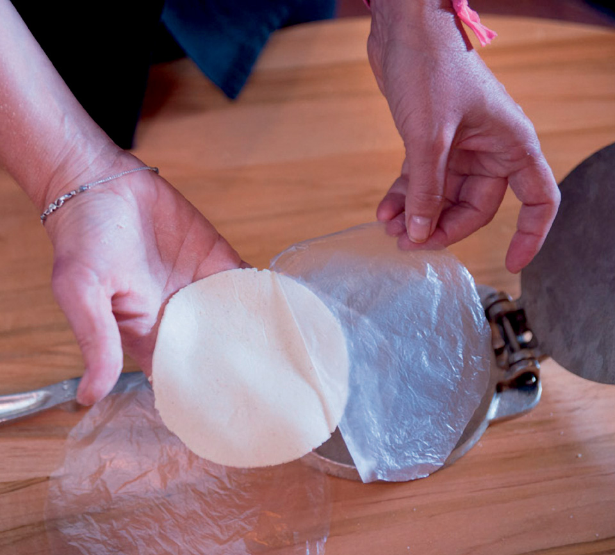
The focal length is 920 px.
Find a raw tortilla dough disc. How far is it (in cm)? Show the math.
Position in the image: (250, 369)
Edge pixels: (177, 294), (321, 442)
Span in pixels = sqrt((321 - 177)^2 + (442 - 294)^2) = 206 px
Real span: about 11.9 cm
Depth = focal length * real span / span in pixels = 920 * 11.9 / 206 = 53.1 cm
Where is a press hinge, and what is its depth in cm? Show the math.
Position in the image: (512, 341)
Edge pixels: (497, 293), (525, 386)
Span in pixels = sqrt((525 - 497)^2 + (386 - 293)^2) = 97 px
Real span: about 5.8 cm
Depth = focal length * real span / span in pixels = 920 * 5.8 / 97 = 55.0 cm
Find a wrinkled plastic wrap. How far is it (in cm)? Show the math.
Position in the image: (399, 347)
Edge pixels: (362, 225), (437, 468)
Span in pixels = sqrt((437 - 362)^2 + (468 - 225)^2) = 254 px
Real span: about 15.1 cm
Depth = focal length * real span / span in pixels = 920 * 15.1 / 254 = 54.7 cm
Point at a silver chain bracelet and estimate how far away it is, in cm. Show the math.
Position in the image: (88, 188)
Edge pixels: (40, 215), (150, 166)
Span in pixels = sqrt((150 - 40)^2 + (215 - 166)^2) = 120 px
Real span: about 6.9 cm
Depth = focal length * real span / span in pixels = 920 * 6.9 / 120 = 52.9 cm
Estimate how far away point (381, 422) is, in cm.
52.7
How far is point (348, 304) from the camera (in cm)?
55.4
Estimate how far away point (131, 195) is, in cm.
54.2
